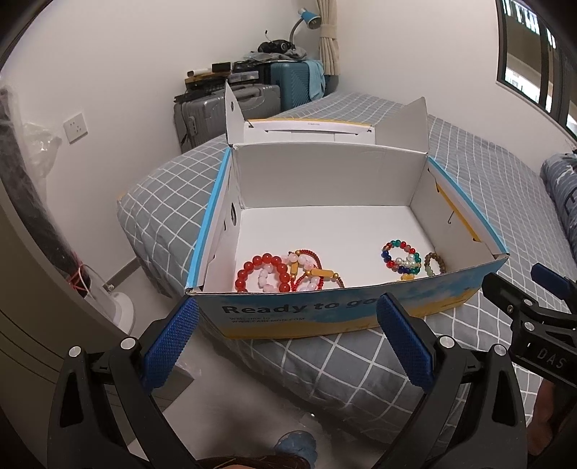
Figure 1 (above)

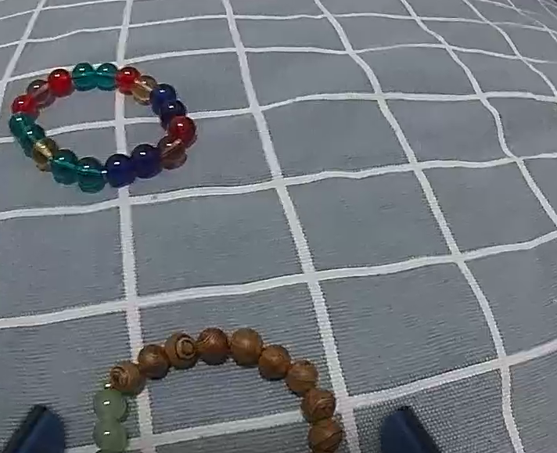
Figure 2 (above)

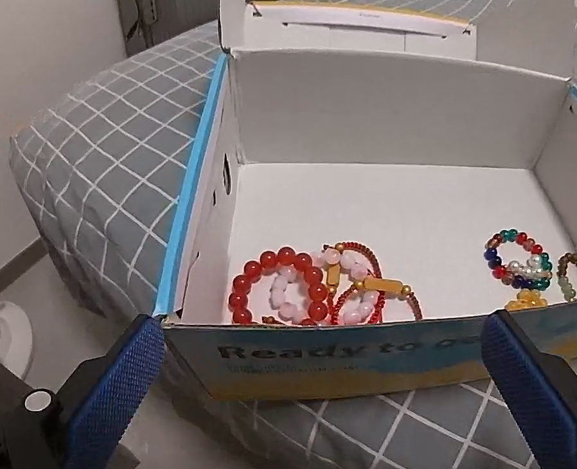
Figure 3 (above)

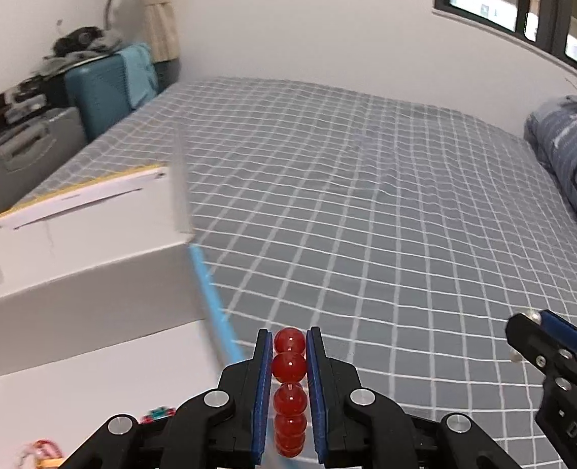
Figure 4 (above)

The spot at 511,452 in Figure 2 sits 4.3 inches from the camera.
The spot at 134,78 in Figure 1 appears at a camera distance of 21.1 inches.
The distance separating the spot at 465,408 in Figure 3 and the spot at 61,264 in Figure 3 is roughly 19.0 inches.
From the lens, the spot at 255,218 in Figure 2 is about 5.7 inches away.
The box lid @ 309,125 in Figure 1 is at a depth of 19.9 inches.
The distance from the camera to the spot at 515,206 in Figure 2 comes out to 6.3 inches.
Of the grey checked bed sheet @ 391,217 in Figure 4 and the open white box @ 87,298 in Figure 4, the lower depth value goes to the open white box.
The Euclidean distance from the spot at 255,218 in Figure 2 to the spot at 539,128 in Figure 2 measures 5.4 inches.
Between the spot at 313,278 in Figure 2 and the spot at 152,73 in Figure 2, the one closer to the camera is the spot at 313,278 in Figure 2.
